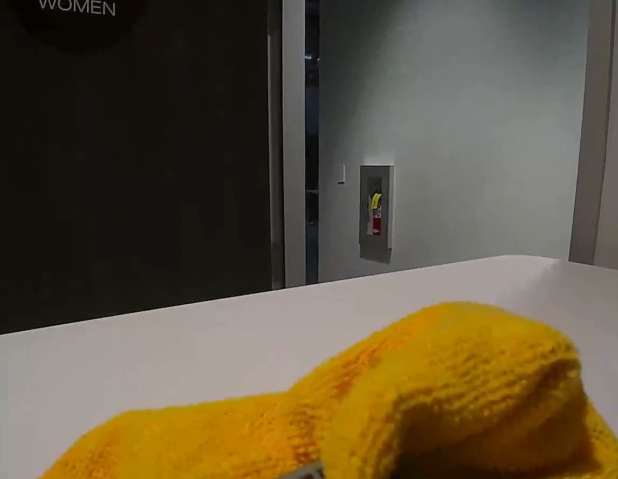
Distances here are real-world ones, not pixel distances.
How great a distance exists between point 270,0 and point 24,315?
95.7 cm

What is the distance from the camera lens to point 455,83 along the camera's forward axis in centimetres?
293.4

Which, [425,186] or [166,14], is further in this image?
[425,186]

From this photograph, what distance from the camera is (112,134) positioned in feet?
3.837

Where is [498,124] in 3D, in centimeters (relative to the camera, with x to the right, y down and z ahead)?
(96.7, -61.1, 270.1)

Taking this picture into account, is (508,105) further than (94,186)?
Yes

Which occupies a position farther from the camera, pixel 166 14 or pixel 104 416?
pixel 166 14

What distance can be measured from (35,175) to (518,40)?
232.9cm

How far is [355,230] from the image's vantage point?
3798mm

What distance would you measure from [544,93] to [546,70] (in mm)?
107

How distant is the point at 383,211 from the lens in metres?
3.517

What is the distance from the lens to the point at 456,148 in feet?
9.699

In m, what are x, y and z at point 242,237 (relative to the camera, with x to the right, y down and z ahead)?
(-0.175, -0.010, 1.389)

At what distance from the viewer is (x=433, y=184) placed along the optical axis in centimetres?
311.1

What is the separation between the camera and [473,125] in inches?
111.92

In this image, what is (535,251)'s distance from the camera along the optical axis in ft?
8.337

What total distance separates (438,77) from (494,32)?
0.437 meters

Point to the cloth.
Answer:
(185,459)
